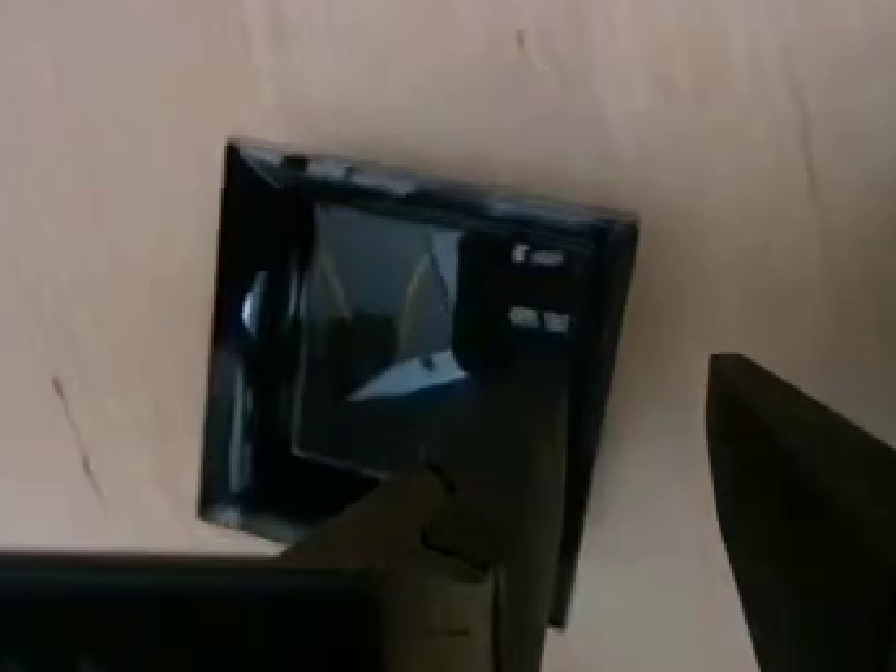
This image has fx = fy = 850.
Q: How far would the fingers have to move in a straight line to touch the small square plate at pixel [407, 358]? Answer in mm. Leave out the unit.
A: 39
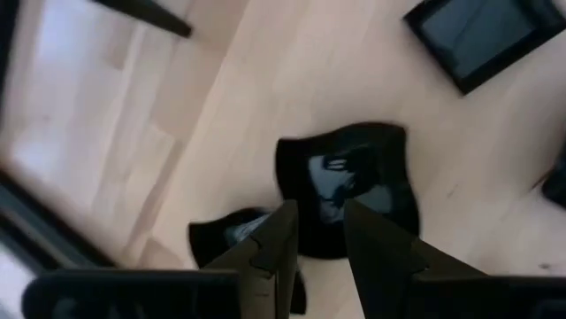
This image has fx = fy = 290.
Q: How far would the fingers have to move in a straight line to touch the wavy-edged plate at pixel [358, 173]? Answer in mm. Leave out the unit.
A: 93
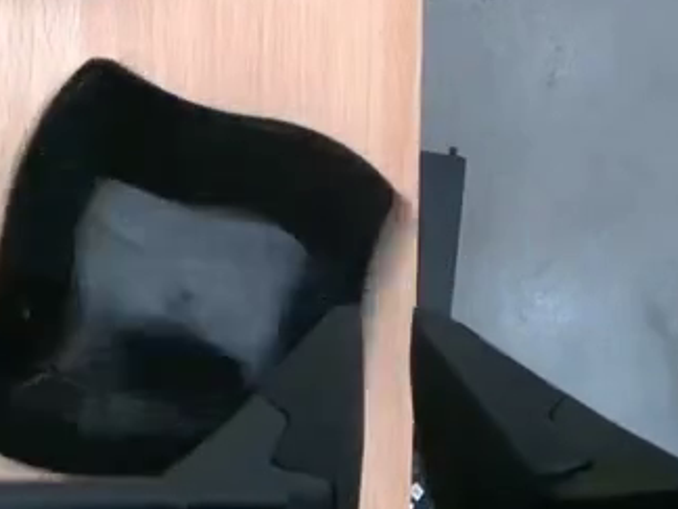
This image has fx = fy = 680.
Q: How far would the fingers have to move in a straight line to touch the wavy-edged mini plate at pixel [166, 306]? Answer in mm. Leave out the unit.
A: 116
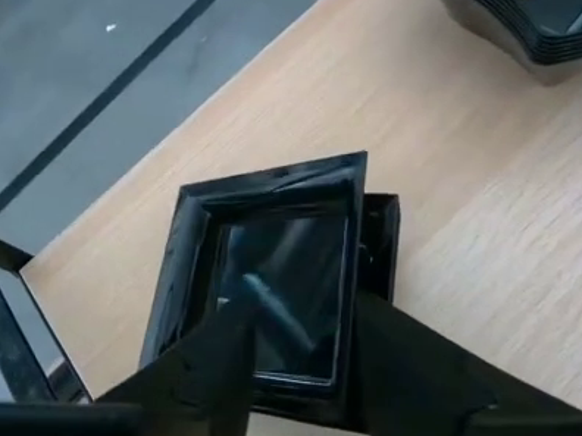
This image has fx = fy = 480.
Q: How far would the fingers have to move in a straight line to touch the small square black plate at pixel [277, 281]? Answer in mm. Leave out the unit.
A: 10
